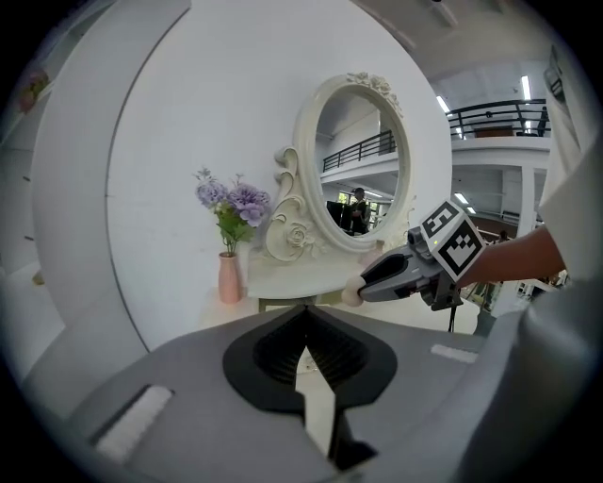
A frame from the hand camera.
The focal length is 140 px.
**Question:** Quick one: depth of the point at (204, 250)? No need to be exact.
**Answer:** 35 cm

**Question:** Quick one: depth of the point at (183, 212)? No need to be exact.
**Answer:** 31 cm

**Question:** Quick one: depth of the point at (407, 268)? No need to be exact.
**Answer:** 18 cm

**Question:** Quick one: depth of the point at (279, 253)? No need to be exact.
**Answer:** 39 cm

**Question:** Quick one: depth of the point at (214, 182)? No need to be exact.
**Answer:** 20 cm

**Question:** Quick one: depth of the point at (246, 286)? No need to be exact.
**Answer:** 39 cm

